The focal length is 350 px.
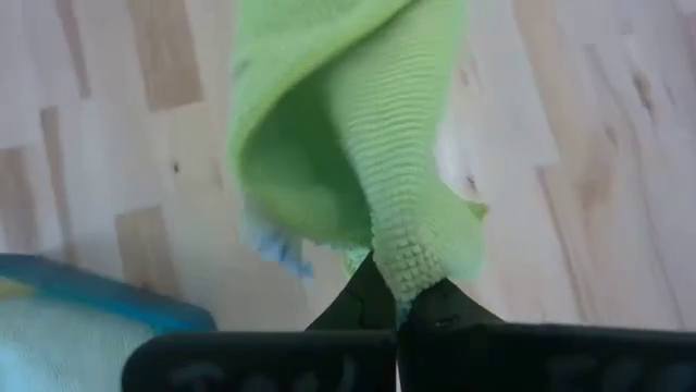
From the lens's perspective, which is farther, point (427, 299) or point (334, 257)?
point (334, 257)

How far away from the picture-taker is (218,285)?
27.0cm

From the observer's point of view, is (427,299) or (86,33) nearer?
(427,299)

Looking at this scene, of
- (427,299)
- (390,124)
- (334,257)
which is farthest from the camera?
(334,257)

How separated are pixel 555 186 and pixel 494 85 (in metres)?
0.093

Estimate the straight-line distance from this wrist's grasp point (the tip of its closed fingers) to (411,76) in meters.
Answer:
0.053

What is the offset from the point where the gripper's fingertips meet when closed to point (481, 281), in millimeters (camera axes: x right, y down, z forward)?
(90, 45, 159)

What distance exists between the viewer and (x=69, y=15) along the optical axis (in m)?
0.292

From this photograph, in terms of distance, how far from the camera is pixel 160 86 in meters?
0.285

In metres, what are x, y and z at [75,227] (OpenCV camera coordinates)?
(-0.218, 0.023, 0.276)

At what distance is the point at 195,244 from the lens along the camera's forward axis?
0.274 metres

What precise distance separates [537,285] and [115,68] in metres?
0.379

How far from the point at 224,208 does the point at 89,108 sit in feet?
0.461

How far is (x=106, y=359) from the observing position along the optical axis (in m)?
0.198

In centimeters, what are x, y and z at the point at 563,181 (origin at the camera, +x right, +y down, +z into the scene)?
(16.7, -1.3, 27.4)

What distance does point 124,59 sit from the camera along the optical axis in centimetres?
28.8

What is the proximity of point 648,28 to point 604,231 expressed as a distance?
0.170 m

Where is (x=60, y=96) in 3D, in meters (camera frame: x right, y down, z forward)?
(-0.238, -0.083, 0.286)

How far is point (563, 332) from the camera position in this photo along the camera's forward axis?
3.5 centimetres

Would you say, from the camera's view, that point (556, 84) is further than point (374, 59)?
Yes

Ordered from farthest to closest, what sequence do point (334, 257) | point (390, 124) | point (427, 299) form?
1. point (334, 257)
2. point (390, 124)
3. point (427, 299)

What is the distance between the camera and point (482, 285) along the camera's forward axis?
0.878 ft

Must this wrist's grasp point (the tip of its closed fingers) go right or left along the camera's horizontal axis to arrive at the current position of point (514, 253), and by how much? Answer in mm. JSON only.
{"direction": "right", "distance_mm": 116}

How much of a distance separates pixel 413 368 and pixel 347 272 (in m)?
0.198

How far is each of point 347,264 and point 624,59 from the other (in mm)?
277

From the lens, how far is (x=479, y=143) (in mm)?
277

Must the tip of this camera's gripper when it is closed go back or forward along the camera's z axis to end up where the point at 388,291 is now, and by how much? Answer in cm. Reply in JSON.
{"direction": "back", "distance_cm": 2.9}
